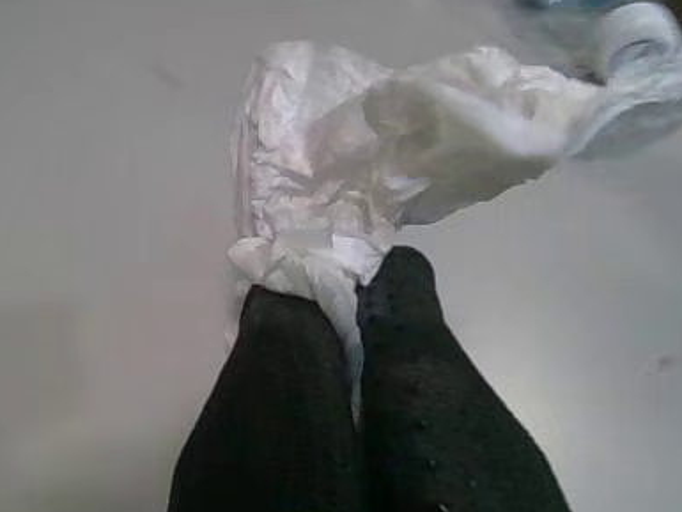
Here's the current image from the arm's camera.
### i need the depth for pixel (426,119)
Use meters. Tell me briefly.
0.091 m from the camera.

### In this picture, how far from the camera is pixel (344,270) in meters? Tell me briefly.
0.084 m or so.

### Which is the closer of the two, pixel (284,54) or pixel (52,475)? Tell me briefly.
Pixel (284,54) is the nearer one.

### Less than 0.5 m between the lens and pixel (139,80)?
yes

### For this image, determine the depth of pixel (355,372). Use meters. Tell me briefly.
Close to 0.074 m.

